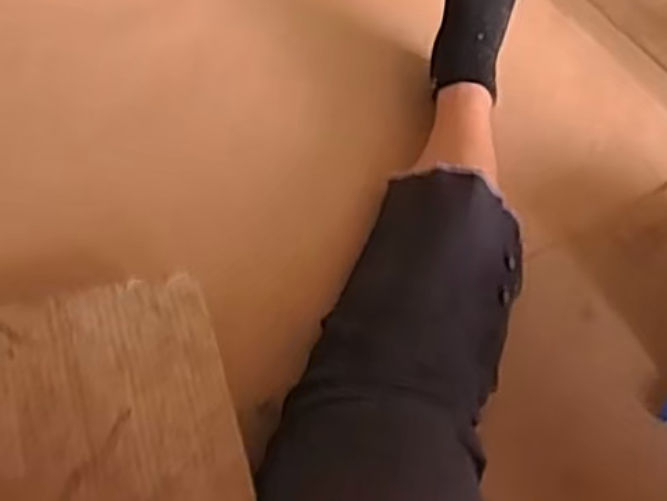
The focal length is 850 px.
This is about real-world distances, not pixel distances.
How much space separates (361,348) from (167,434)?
0.517 feet

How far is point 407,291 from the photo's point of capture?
2.268 feet

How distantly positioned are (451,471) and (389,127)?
0.391 metres

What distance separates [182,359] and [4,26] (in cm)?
43.6

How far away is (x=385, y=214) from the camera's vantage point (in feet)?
2.558

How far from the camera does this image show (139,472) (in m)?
0.587

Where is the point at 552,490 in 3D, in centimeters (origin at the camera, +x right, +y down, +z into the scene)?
(17.7, 19.4, 70.4)

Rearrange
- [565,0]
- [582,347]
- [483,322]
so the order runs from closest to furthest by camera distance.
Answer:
[483,322] → [582,347] → [565,0]

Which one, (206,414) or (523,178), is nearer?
(206,414)

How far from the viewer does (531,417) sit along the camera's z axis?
734mm

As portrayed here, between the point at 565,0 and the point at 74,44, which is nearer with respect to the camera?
the point at 74,44

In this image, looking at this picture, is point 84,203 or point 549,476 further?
point 84,203

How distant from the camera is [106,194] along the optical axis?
80.6cm

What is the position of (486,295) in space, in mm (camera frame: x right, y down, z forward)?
(126, 37, 713)

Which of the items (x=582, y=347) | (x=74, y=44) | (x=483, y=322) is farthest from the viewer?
(x=74, y=44)

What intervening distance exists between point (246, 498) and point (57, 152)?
403 mm

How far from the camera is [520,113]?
90.1cm

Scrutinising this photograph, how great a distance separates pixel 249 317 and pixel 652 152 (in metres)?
0.469

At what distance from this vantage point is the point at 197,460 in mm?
600

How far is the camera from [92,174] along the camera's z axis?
32.08 inches

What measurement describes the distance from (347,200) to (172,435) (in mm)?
308

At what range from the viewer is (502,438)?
72.7cm

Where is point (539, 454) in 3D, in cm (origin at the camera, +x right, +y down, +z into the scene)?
(17.0, 16.9, 71.7)
